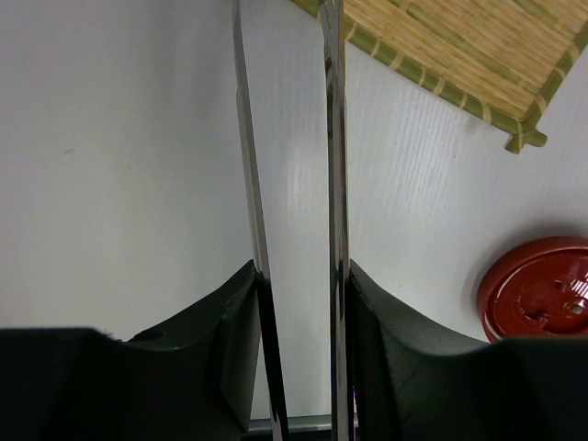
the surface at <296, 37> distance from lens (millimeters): 199
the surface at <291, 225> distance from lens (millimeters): 255
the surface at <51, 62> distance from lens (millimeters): 193
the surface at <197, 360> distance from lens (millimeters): 60
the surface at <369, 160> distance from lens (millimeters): 238
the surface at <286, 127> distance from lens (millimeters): 222
